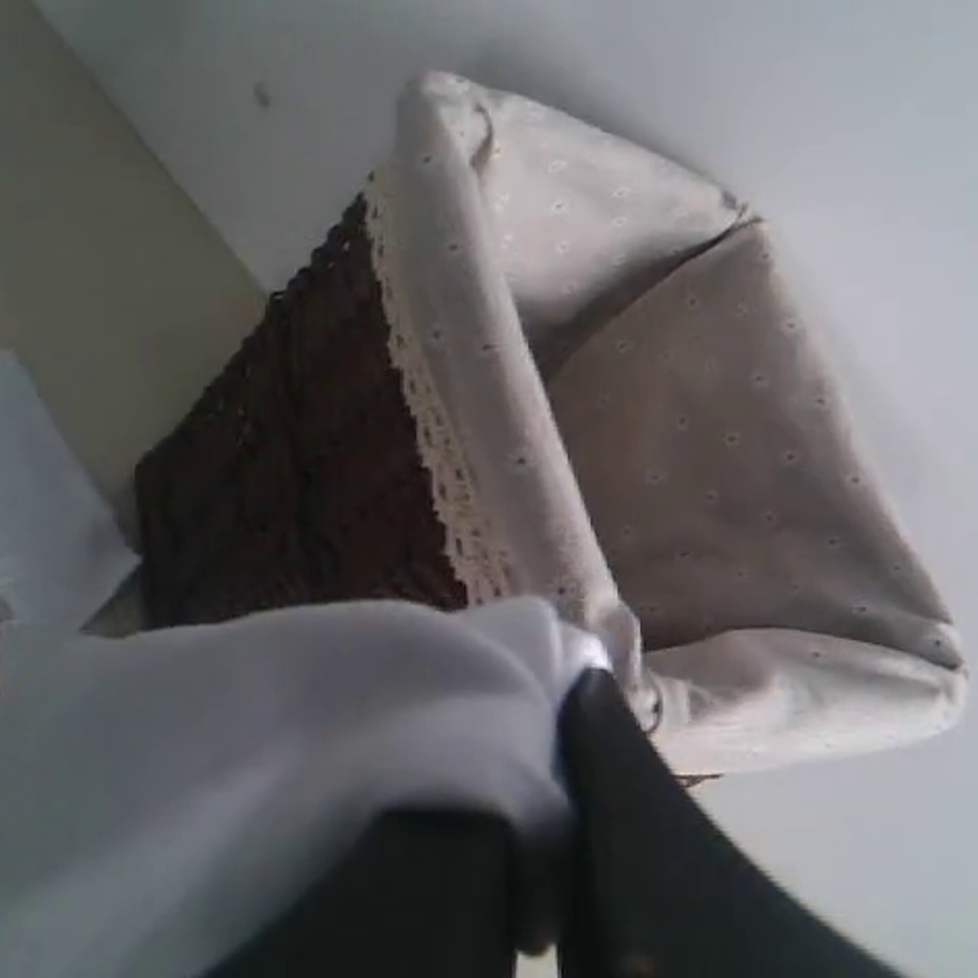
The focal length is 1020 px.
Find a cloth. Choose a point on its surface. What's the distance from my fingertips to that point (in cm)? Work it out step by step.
Where the fingertips would meet: at (544, 745), depth ≈ 12.0 cm
Cloth: at (643, 461), depth ≈ 57.3 cm
Forward = object depth - fingertip depth = 57.3 - 12.0 = 45.3 cm
Right of the fingertips ≈ 6.1 cm
Down from the fingertips ≈ -3.2 cm
Straight-line distance = sqrt(forward^2 + right^2 + down^2) = sqrt(45.3^2 + 6.1^2 + (-3.2)^2) = 45.8 cm
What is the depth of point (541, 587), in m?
0.335
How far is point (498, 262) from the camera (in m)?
0.375
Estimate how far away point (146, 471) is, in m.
0.632
